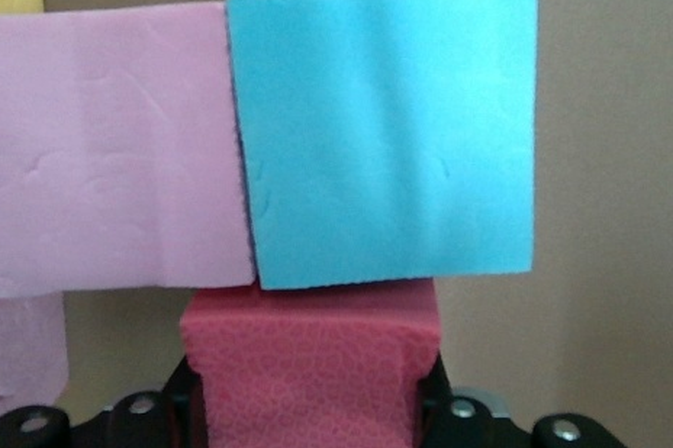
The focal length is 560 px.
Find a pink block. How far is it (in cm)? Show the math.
Pixel: (311, 374)
Opposite edges: (206, 401), (415, 392)
Apparent span = √((415 − 206)² + (401 − 392)²) = 209 px
Physical span ≈ 4.8 cm
Distance = focal length × physical span ÷ apparent span = 560 × 4.8 ÷ 209 = 12.9 cm
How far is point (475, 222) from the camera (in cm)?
11.5
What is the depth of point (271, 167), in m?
0.112
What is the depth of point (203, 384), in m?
0.130
